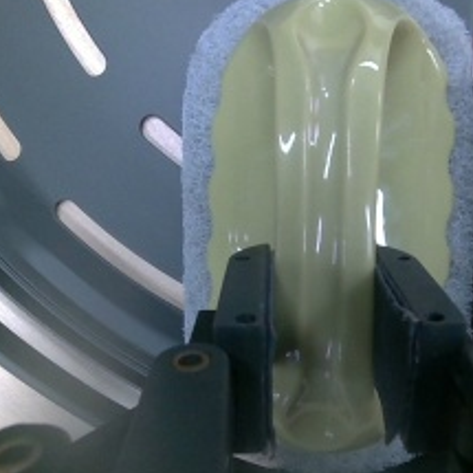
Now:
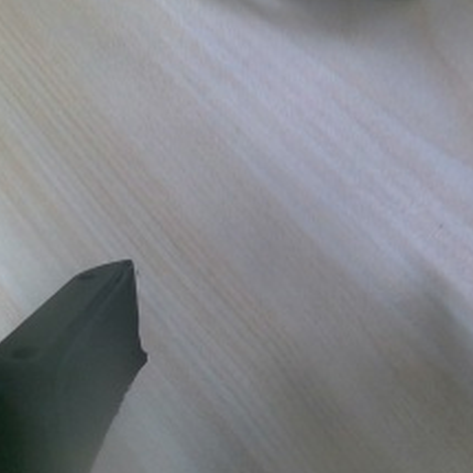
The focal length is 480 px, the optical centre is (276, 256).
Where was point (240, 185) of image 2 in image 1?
out of view
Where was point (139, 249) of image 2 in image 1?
out of view
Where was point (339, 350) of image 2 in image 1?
out of view
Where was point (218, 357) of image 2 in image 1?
out of view
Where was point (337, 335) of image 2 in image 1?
out of view
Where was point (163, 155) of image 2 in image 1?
out of view
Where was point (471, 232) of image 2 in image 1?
out of view
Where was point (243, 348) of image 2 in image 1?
out of view
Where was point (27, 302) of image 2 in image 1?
out of view
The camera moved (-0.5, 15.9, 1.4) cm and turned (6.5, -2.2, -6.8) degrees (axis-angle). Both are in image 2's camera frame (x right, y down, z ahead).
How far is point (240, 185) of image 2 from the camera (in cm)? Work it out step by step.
Match in image 1: out of view, so can't triangulate
Depth ≈ 14.0 cm
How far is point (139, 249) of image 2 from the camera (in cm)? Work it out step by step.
Match in image 1: out of view, so can't triangulate
Depth ≈ 14.3 cm
